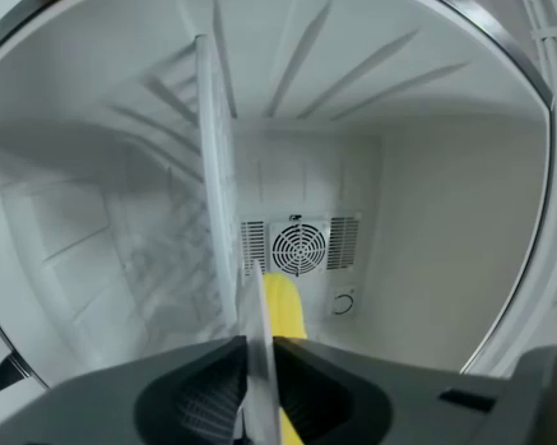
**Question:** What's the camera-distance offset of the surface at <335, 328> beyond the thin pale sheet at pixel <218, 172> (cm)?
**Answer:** Approx. 24.7 centimetres.

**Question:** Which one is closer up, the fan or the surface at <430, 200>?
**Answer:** The surface at <430, 200>.

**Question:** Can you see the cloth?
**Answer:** No.

